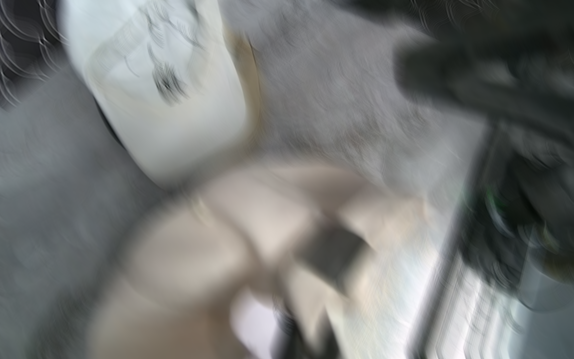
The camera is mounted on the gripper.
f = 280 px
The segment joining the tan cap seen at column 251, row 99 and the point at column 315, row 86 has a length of 130 millimetres.
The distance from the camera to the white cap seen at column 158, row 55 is 359 millimetres.
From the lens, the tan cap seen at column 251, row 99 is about 402 millimetres away.
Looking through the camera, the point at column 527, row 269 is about 354 millimetres away.
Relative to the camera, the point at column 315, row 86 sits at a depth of 474 millimetres.
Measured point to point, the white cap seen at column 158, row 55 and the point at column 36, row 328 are 340 millimetres apart.
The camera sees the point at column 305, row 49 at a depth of 502 millimetres.
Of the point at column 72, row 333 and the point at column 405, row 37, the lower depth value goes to the point at column 72, row 333.
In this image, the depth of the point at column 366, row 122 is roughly 447 millimetres.
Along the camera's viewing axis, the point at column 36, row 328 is 375 millimetres out.
